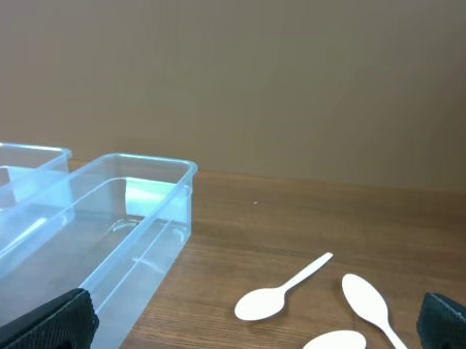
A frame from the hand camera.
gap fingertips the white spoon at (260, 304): 257 millimeters
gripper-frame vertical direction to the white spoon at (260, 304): down
